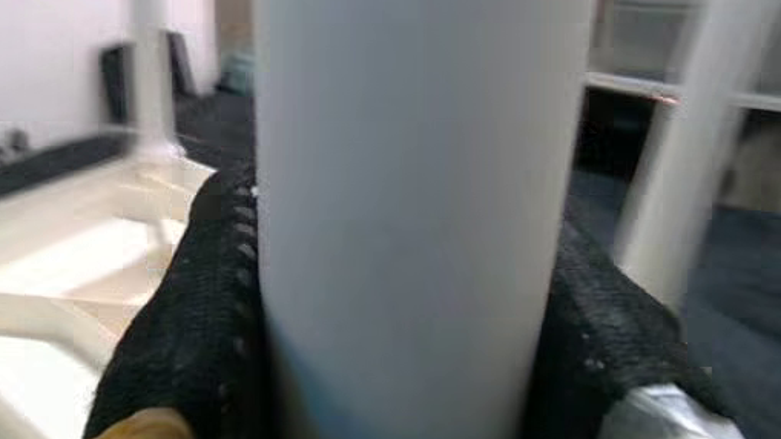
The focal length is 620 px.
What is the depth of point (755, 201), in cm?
87.3
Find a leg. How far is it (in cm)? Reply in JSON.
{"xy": [428, 166], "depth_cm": 5.4}
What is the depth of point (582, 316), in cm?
6.1
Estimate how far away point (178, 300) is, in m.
0.063
